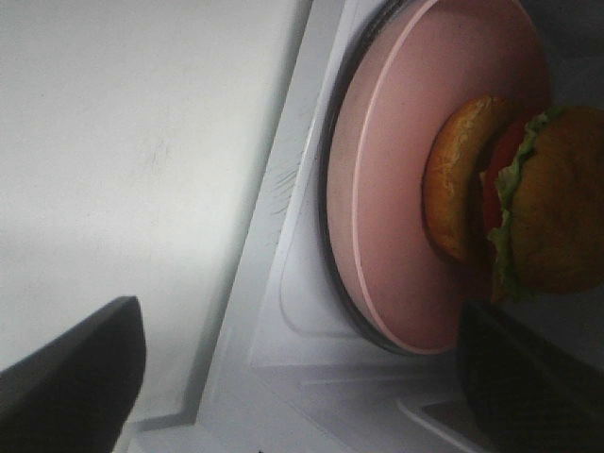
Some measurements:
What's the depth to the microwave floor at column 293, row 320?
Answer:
about 249 mm
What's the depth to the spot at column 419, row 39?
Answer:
about 255 mm
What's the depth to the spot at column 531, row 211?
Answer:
about 243 mm
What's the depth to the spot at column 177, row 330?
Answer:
about 259 mm
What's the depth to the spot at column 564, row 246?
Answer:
about 240 mm
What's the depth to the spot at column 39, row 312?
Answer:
about 213 mm
